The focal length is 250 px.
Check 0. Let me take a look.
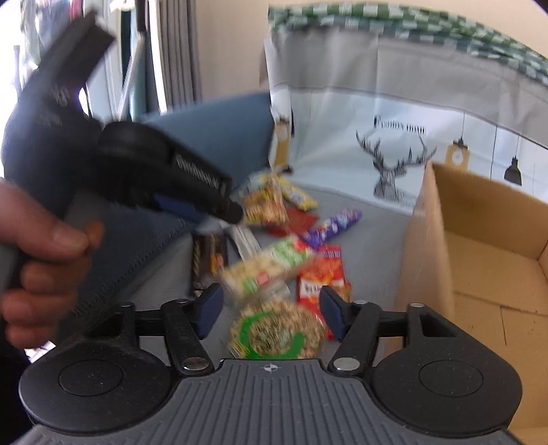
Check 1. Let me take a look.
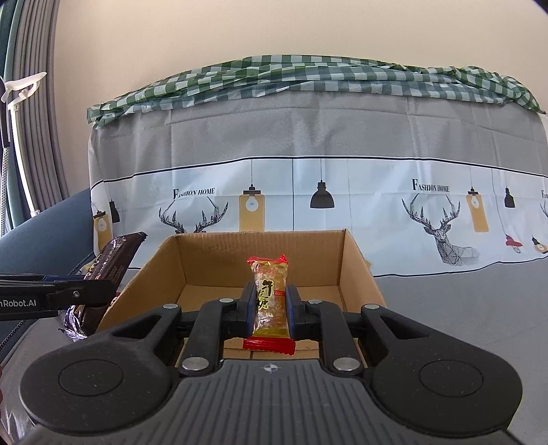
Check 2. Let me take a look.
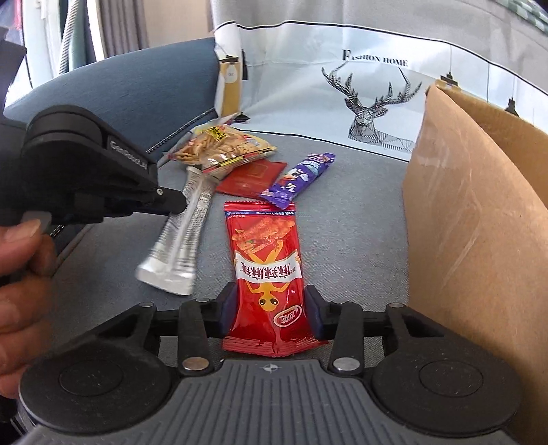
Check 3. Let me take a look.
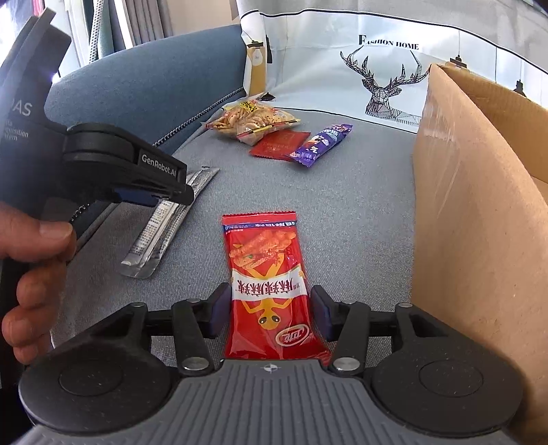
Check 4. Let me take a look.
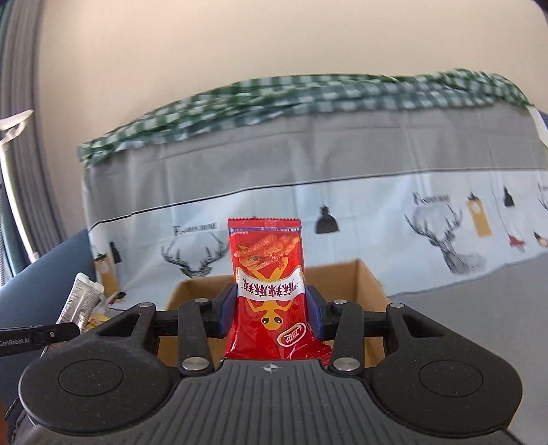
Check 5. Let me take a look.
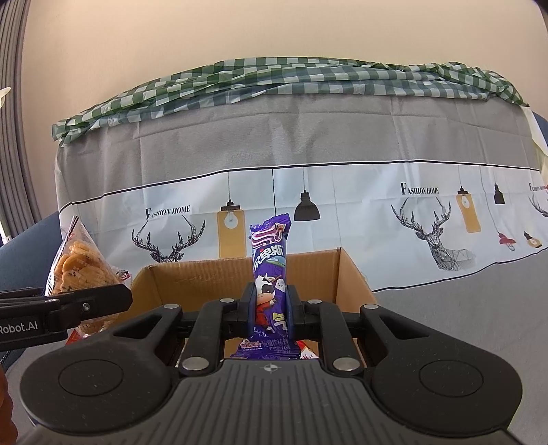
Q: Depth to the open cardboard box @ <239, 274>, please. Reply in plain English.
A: Maybe 33.8 centimeters.
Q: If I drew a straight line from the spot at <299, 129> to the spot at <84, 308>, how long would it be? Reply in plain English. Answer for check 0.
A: 57.0 centimeters or so.
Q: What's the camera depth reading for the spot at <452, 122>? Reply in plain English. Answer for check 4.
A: About 55.0 centimeters.
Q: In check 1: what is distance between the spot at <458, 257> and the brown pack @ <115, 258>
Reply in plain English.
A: I'd say 63.2 centimeters.
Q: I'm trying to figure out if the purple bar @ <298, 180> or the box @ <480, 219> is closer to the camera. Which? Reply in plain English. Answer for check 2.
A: The box, by the look of it.
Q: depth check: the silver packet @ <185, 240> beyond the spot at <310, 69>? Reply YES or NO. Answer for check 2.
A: NO
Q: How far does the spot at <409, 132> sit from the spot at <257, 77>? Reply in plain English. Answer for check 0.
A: Best guess: 56.5 centimeters.
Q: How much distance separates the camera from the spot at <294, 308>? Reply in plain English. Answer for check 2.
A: That's 13.2 centimeters.
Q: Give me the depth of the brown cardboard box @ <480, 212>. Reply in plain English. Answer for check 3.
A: 8.4 centimeters or so.
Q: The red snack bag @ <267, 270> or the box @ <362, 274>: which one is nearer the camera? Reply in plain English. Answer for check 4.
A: It's the red snack bag.
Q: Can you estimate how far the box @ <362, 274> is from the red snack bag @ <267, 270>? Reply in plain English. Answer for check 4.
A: That's roughly 25.5 centimeters.
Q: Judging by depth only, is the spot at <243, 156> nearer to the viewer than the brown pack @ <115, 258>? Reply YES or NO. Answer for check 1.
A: NO
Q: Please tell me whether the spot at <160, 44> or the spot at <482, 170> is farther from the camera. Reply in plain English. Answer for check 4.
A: The spot at <160, 44> is deeper.
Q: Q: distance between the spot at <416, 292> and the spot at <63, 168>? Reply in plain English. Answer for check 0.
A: I'd say 24.9 centimeters.
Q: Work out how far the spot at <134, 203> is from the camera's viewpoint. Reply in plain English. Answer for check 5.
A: It's roughly 55.7 centimeters from the lens.
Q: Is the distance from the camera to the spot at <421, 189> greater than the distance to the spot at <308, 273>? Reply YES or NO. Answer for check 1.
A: YES
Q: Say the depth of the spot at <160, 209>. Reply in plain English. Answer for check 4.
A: It's roughly 62.0 centimeters from the lens.
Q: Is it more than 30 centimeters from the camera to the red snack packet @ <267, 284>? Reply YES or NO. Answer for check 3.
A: NO
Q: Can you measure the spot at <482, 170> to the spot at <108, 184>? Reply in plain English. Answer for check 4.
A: Roughly 108.4 centimeters in a straight line.
